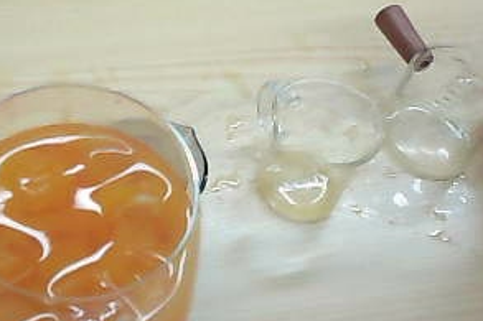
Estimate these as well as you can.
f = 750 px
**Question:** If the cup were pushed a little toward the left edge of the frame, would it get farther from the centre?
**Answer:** no

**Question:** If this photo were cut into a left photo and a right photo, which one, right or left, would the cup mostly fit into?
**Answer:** right

